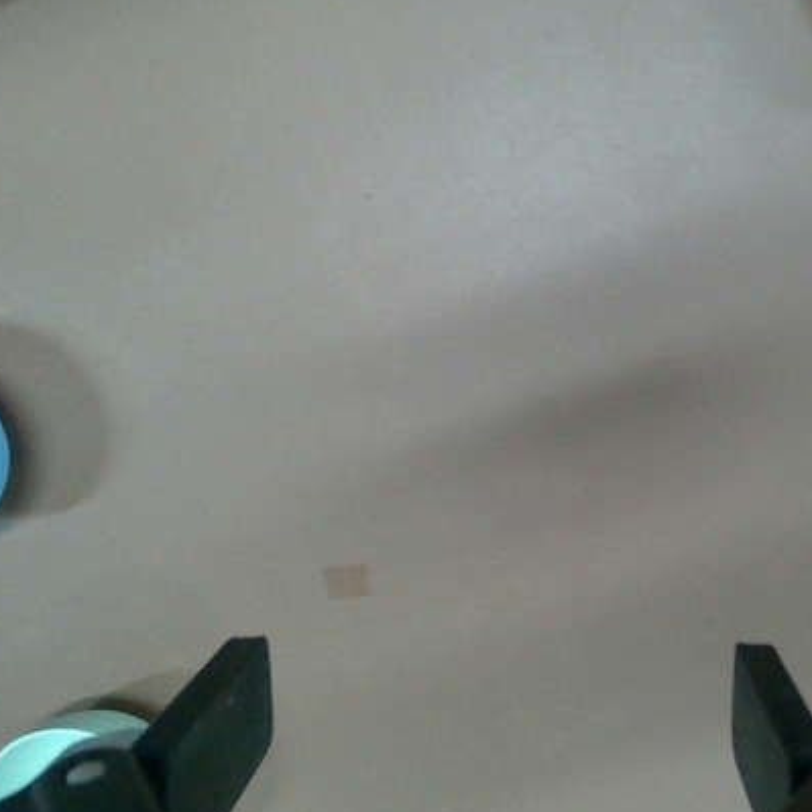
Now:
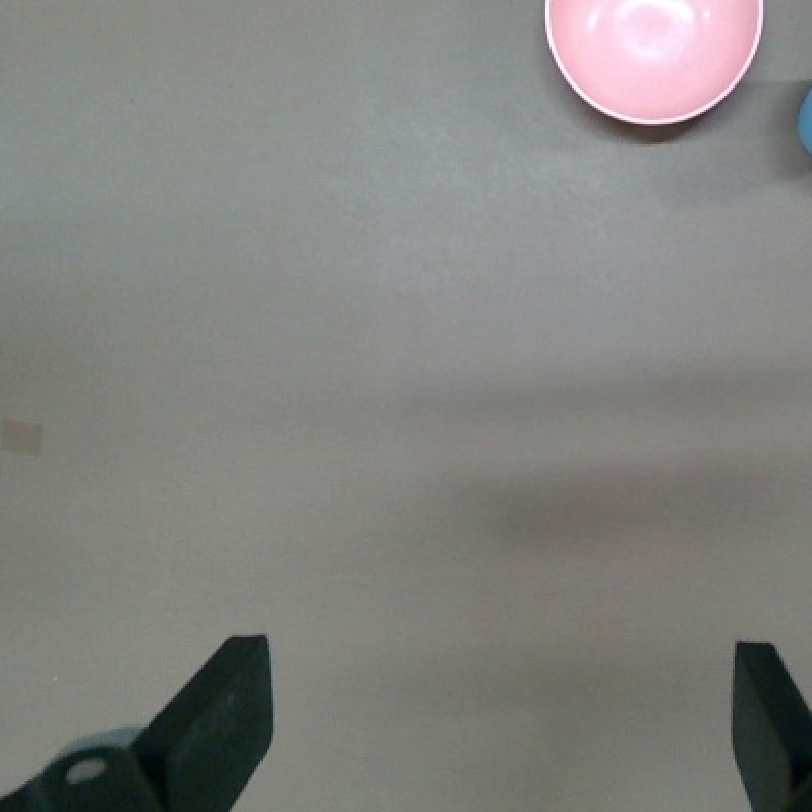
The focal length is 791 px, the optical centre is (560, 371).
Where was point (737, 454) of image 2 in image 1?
out of view
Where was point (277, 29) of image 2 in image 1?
[503, 69]
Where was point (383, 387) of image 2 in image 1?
[716, 423]
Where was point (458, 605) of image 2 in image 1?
out of view
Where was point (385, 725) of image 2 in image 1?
hidden
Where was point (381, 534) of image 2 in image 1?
[750, 577]
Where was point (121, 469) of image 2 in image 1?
[457, 585]
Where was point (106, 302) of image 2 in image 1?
[397, 418]
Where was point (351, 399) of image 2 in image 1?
[684, 446]
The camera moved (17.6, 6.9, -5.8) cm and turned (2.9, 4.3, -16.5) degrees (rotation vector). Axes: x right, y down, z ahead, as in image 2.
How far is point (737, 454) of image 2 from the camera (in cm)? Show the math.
Match in image 1: out of view, so can't triangulate
Depth by eye: about 58.0 cm
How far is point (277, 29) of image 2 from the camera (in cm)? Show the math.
Match in image 1: (503, 69)
Lens distortion: small
Without the rotation = (503, 69) rotated by (-2.9, -4.3, 16.5) degrees = (527, 100)
Disparity in x = 527 - 277 = 250 px
Pixels from centre = 527 - 560 = -33 px
Depth = (focal length * move right - pixels from centre * move ahead) / disparity = (791 * 17.6 - (-33) * (-5.8)) / 250 = (13921.6 - 191.4) / 250 = 13730.2 / 250 = 54.9 cm
